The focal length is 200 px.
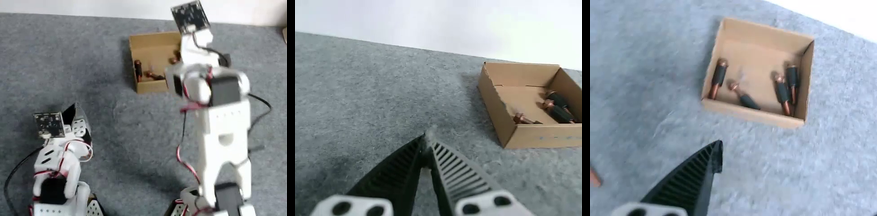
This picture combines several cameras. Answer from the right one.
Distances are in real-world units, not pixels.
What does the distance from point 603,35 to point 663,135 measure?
21.5 centimetres

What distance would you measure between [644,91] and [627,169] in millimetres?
123

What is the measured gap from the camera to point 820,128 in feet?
1.133

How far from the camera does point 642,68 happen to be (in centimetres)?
34.8

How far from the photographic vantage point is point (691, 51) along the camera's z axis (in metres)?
0.366

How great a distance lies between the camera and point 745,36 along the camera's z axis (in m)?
0.359

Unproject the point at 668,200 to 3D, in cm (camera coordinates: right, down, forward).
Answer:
(-2.8, 3.6, 8.0)

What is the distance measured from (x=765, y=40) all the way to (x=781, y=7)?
10.7 centimetres

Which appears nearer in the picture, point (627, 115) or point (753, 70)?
point (627, 115)

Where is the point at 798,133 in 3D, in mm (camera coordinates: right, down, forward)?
(101, 42, 340)

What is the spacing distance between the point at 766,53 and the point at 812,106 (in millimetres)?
128

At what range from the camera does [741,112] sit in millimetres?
302

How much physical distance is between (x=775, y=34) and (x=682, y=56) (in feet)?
0.544

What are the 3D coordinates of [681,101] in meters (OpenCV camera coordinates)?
(-0.095, -0.012, 0.338)

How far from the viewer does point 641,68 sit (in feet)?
1.140

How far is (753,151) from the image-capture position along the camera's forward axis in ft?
1.064

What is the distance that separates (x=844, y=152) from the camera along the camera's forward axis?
0.337 metres

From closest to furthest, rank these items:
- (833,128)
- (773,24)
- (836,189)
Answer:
(836,189) → (833,128) → (773,24)

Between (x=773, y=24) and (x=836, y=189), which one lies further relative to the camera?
(x=773, y=24)

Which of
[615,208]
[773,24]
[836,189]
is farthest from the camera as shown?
[773,24]

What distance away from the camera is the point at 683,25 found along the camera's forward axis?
379mm

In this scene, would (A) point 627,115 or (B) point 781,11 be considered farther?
(B) point 781,11

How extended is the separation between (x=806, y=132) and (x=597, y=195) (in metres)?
0.332
